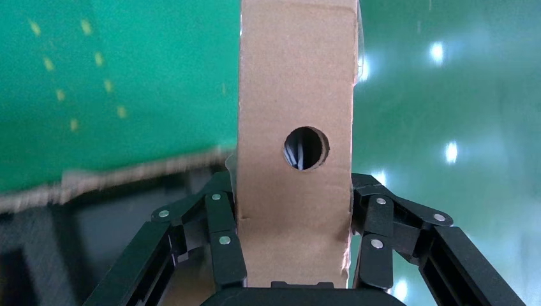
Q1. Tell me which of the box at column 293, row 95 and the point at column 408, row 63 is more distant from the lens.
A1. The point at column 408, row 63

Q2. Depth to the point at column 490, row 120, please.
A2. ~59.0 centimeters

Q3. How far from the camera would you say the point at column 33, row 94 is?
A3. ~42.7 centimeters

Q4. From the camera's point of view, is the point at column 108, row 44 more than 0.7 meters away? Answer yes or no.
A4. No

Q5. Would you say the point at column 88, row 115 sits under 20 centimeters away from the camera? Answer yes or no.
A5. No

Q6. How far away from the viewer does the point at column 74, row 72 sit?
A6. ~44.2 centimeters

